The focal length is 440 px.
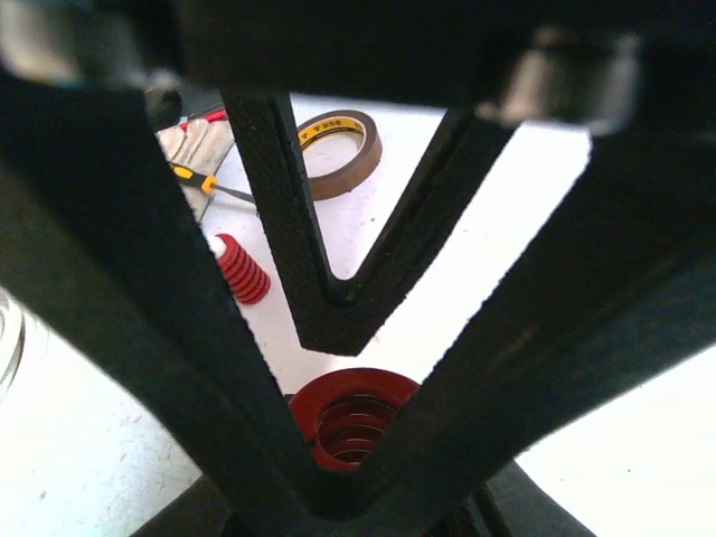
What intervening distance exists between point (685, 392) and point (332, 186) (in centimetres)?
28.0

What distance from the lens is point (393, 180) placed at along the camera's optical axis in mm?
372

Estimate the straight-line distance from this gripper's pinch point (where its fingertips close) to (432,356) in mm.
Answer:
183

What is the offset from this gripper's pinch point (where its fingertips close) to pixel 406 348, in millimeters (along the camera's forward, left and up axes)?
(186, -26, -14)

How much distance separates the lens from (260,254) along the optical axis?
0.372 m

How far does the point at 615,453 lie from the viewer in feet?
0.704

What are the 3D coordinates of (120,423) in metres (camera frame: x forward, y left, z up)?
(0.318, 0.181, -0.110)

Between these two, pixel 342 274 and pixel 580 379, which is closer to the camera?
pixel 580 379

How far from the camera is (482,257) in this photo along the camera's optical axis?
30.2cm

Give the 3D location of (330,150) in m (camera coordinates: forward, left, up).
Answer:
(0.423, 0.034, 0.120)

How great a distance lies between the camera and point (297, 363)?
0.938ft

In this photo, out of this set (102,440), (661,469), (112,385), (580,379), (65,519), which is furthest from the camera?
(112,385)

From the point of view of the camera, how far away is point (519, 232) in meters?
0.304

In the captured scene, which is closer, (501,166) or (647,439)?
(647,439)

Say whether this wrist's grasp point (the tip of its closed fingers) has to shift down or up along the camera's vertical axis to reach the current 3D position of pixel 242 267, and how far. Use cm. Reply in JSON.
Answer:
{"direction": "up", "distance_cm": 3.8}

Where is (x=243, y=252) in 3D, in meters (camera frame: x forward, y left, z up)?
(0.302, 0.084, 0.015)

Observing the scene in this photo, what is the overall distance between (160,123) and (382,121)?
0.291 meters

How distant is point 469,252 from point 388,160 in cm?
12.9

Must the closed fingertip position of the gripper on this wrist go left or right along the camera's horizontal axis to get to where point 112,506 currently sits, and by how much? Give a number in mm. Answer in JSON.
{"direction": "left", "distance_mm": 167}

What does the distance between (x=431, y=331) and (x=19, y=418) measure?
1.120ft

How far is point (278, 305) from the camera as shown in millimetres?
318

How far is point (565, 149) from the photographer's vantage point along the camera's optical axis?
0.332 metres

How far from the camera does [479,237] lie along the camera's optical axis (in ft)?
1.023

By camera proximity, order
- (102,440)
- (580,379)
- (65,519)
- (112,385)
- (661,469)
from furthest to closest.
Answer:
(112,385), (102,440), (65,519), (661,469), (580,379)

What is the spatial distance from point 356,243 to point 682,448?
23.8 cm

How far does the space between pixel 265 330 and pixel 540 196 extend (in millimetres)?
220

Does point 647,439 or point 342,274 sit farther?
point 342,274
